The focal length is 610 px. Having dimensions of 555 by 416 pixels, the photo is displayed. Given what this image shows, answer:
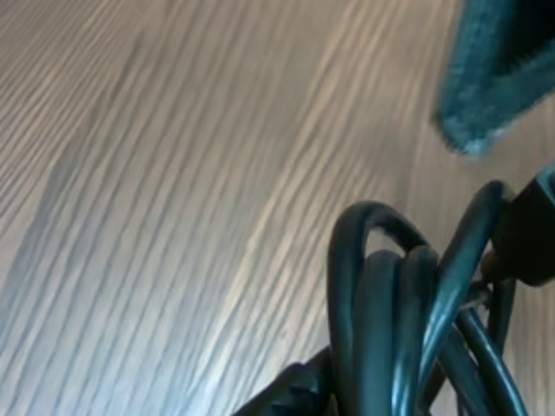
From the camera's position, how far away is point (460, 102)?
14.9 cm

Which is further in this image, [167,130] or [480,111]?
[167,130]

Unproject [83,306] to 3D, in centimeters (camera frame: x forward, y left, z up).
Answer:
(33.6, 9.8, -5.1)

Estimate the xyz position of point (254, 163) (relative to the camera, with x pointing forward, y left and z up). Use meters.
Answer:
(0.384, 0.013, 0.027)

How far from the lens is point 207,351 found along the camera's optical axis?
1.074 feet

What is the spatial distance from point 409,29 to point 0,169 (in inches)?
11.34

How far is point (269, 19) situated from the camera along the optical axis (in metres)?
0.445

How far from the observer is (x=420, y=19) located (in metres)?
0.459

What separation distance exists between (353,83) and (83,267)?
0.208m

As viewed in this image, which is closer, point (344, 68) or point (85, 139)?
point (85, 139)

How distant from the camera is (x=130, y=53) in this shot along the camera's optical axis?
1.375 ft

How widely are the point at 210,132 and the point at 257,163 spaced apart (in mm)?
36

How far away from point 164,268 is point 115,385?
65mm

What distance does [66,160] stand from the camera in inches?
14.84

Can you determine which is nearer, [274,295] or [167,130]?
[274,295]

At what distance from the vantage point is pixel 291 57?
1.406 ft

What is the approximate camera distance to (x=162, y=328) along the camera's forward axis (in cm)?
33.2

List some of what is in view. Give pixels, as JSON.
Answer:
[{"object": "cables", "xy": [404, 319]}]
